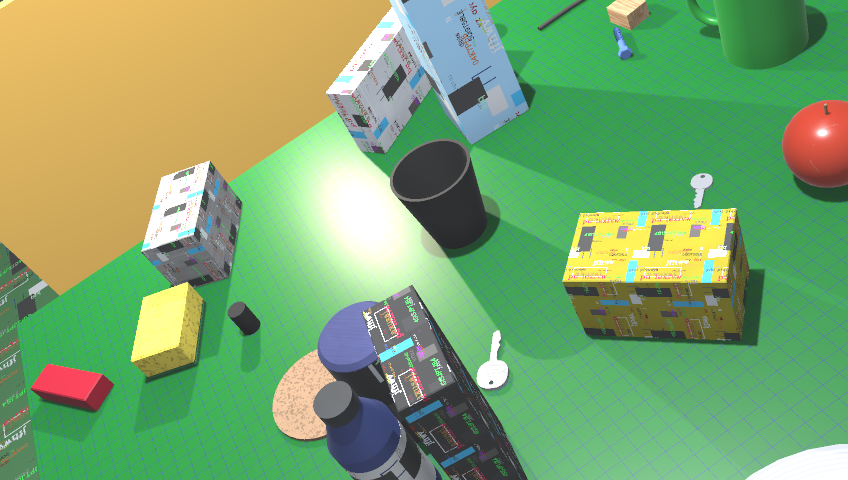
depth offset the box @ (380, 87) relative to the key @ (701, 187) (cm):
19
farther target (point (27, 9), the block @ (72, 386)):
point (27, 9)
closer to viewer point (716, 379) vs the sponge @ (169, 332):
point (716, 379)
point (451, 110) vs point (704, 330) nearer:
point (704, 330)
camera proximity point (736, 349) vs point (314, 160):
point (736, 349)
